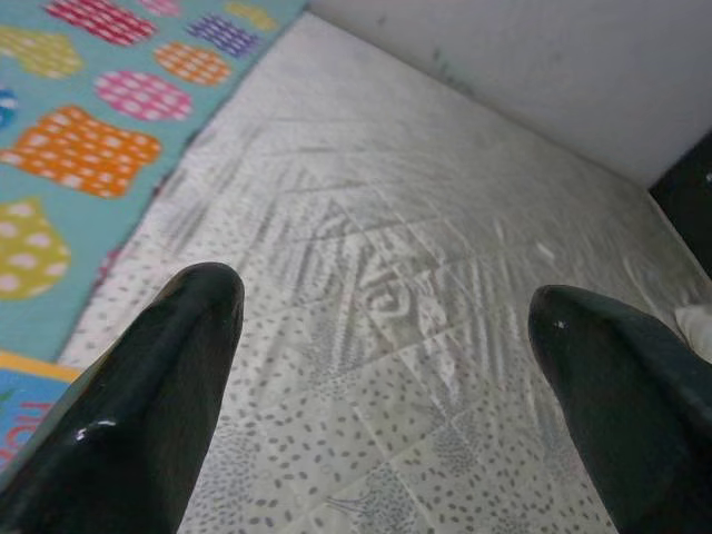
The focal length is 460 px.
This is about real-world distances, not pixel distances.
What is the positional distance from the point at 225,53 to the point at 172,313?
89.4 cm

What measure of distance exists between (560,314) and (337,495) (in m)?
0.362

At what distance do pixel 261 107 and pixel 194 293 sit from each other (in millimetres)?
760

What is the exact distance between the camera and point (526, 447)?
520 mm

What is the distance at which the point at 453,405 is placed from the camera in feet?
1.689

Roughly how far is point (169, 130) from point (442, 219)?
451 mm

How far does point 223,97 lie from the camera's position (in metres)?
0.742

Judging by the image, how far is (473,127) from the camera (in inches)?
46.01

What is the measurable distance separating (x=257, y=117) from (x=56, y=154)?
1.046 ft

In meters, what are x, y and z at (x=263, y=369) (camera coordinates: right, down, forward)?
(-0.095, 0.100, 0.443)

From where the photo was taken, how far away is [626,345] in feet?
0.230

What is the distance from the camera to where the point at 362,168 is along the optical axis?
0.783m

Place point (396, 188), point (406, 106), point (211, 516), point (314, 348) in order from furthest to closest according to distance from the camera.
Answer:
point (406, 106) > point (396, 188) > point (314, 348) > point (211, 516)

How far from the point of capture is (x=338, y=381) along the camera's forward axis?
47.1 centimetres

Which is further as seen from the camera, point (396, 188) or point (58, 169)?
point (396, 188)

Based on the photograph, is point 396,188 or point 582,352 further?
point 396,188

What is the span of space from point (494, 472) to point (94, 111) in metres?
0.653

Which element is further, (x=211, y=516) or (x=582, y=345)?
(x=211, y=516)

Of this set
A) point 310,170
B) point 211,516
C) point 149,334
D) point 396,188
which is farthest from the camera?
point 396,188

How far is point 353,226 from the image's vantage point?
0.661 meters

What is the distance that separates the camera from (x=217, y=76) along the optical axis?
0.775 metres

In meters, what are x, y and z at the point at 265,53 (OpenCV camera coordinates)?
(-0.193, -0.437, 0.918)

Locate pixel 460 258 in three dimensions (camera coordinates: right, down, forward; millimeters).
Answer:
(161, -15, 727)
